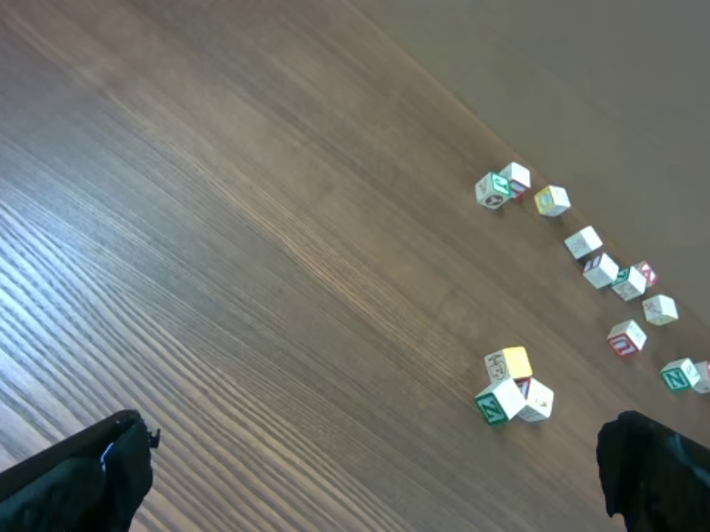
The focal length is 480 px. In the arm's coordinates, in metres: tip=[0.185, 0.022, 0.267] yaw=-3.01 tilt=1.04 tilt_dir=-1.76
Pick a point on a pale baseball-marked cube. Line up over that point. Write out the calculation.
Pale baseball-marked cube: pixel (499, 401)
Where the gripper would land: (177, 500)
Error right in the image ≈ 0.258 m
Error up in the image ≈ 0.090 m
Image right, in the arm's axes = (cos(yaw), sin(yaw)) = (cos(-3.01), sin(-3.01)) = (-0.991, -0.131)
Image up, in the arm's axes = (-sin(yaw), cos(yaw)) = (0.131, -0.991)
Move = error right × image right + error up × image up = 0.258 × (-0.991, -0.131) + 0.090 × (0.131, -0.991) = (-0.244, -0.123) m
New position = tip + move = (0.185, 0.022) + (-0.244, -0.123) = (-0.059, -0.101) m
Distance to move = √((-0.244)² + (-0.123)²) = 0.273 m
Already lined up (within 0.02 m)? 0.273 ≥ 0.02, so no
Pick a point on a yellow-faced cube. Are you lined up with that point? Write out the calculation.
Yellow-faced cube: pixel (506, 362)
Where the gripper would land: (177, 500)
Error right in the image ≈ 0.272 m
Error up in the image ≈ 0.128 m
Image right, in the arm's axes = (cos(yaw), sin(yaw)) = (cos(-3.01), sin(-3.01)) = (-0.991, -0.131)
Image up, in the arm's axes = (-sin(yaw), cos(yaw)) = (0.131, -0.991)
Move = error right × image right + error up × image up = 0.272 × (-0.991, -0.131) + 0.128 × (0.131, -0.991) = (-0.253, -0.162) m
New position = tip + move = (0.185, 0.022) + (-0.253, -0.162) = (-0.068, -0.140) m
Distance to move = √((-0.253)² + (-0.162)²) = 0.300 m
Lined up (within 0.02 m)? 0.300 ≥ 0.02, so no
